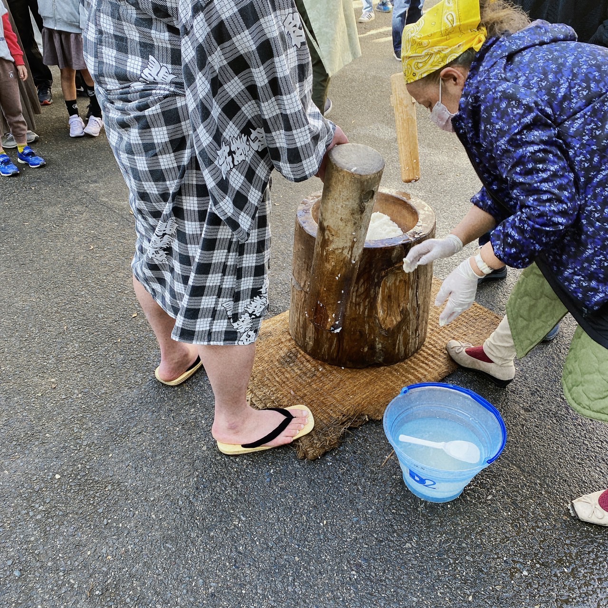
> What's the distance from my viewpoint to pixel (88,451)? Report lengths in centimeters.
198.7 cm from the camera.
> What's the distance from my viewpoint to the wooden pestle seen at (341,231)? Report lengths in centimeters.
172.5 cm from the camera.
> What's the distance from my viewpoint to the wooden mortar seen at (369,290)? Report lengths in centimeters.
206.3 cm from the camera.
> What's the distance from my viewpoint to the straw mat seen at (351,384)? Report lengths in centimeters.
216.8 cm from the camera.
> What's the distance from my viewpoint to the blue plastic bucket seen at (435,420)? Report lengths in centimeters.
198.1 cm from the camera.
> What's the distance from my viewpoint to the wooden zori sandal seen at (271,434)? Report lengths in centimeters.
197.4 cm from the camera.
